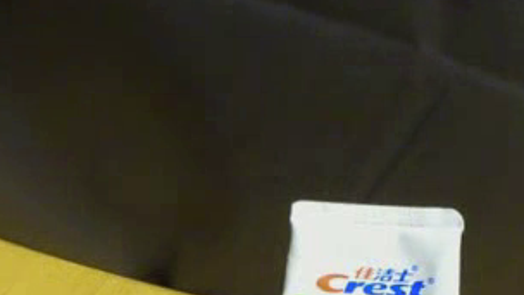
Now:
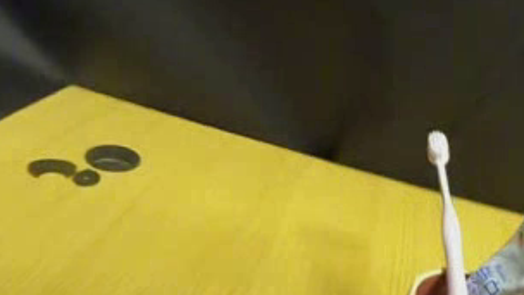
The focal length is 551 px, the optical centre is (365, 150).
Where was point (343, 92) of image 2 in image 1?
[159, 193]
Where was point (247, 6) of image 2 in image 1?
[17, 71]
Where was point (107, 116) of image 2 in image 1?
out of view
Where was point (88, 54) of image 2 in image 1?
out of view
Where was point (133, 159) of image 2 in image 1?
out of view
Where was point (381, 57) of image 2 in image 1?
[205, 141]
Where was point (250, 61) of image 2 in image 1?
[31, 151]
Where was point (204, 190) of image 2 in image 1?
out of view
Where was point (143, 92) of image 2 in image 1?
out of view
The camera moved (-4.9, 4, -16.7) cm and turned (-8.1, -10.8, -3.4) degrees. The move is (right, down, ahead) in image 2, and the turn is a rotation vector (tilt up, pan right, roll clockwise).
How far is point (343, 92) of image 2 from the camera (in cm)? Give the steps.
Same point in image 1: (159, 193)
Lens distortion: too large to triangulate
Depth ≈ 53.8 cm
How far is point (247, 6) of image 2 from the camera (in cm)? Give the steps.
Same point in image 1: (17, 71)
Lens distortion: too large to triangulate
Depth ≈ 49.4 cm
